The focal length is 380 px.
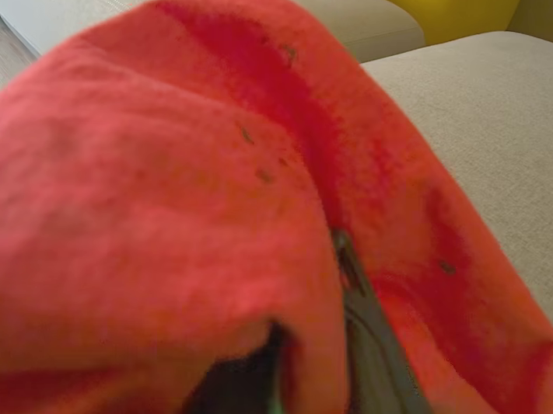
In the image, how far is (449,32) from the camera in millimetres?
767

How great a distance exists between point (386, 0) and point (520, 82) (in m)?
0.392

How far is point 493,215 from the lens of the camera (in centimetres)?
26.7

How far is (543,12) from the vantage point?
33.10 inches

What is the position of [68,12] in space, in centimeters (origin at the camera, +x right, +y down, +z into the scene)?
(-37.3, -35.1, 69.2)

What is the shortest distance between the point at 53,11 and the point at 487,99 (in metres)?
0.791

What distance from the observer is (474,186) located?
0.291 meters

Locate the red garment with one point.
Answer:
(159, 172)

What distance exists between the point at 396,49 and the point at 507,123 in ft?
1.301

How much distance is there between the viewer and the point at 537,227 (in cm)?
26.2

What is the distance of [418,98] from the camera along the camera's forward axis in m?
0.400

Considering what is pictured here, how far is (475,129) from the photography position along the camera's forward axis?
1.182ft

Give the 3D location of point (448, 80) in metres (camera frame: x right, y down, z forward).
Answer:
(0.209, -0.153, 0.446)

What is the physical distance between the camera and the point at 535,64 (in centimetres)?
52.4
